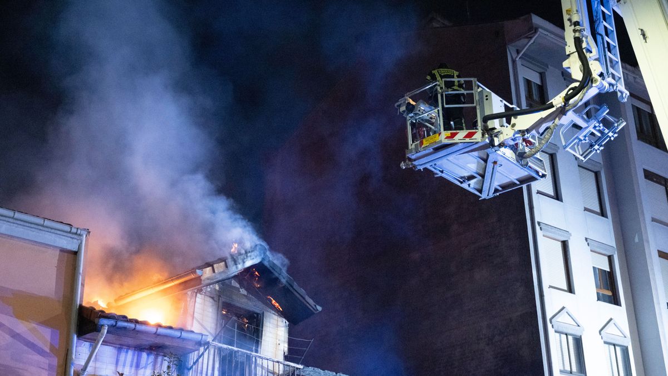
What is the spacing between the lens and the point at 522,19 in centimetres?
2120

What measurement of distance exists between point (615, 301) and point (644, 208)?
3.33 m

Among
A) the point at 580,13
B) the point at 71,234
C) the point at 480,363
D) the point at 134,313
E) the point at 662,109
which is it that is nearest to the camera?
the point at 662,109

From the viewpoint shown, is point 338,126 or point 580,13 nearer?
point 580,13

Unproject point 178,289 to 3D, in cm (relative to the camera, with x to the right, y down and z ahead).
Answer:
(-357, 234, 1570)

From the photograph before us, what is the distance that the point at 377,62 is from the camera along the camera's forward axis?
2528 cm

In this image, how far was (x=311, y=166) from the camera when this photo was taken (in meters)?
26.6

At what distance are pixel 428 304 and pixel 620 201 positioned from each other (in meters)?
7.28

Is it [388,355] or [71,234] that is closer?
[71,234]

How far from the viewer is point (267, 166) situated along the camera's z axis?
28656 mm

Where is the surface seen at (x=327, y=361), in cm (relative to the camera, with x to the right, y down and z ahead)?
(-22, 592, 2333)

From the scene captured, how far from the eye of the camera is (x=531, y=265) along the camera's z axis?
1872cm

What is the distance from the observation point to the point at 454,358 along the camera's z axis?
19.8m

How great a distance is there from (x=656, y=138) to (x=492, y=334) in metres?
10.4

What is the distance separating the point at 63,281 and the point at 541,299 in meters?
12.5

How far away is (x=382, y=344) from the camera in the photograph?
22.1 meters

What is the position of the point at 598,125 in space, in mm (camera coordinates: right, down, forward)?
(3701, -873, 9594)

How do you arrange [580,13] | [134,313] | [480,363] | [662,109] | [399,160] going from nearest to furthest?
[662,109], [580,13], [134,313], [480,363], [399,160]

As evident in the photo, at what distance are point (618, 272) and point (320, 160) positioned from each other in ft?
36.9

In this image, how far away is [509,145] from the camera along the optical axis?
9625mm

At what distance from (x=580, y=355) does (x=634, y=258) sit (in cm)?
455

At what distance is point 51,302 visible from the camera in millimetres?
10688

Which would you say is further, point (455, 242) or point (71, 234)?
point (455, 242)
